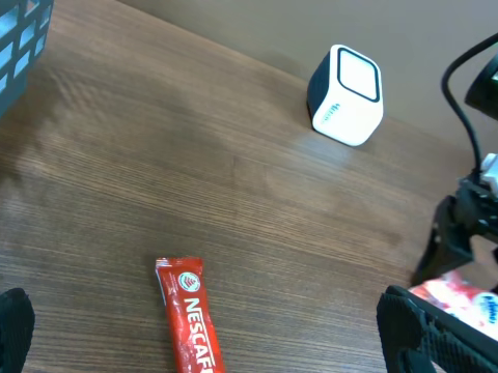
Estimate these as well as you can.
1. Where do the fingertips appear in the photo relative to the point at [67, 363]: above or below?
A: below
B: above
B
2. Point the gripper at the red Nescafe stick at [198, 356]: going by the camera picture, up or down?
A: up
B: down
B
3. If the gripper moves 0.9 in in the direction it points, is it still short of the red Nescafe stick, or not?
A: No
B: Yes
B
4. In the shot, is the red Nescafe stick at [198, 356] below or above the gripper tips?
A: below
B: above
A
